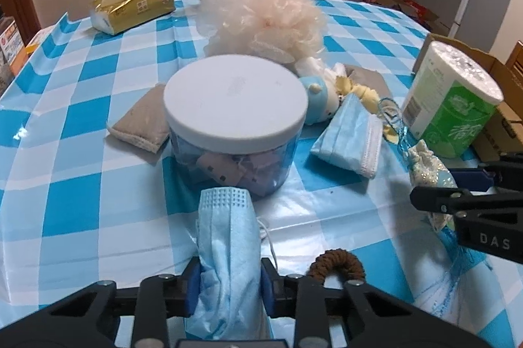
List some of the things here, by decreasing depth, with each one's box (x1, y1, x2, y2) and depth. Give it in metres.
grey fabric pouch: [345, 65, 392, 98]; 0.289 m
grey fabric pouch: [107, 84, 169, 154]; 0.233 m
blue white plush toy: [295, 58, 346, 125]; 0.228 m
green white tissue roll: [402, 41, 503, 158]; 0.194 m
brown hair tie: [307, 249, 366, 285]; 0.173 m
clear jar with white lid: [164, 55, 308, 197]; 0.159 m

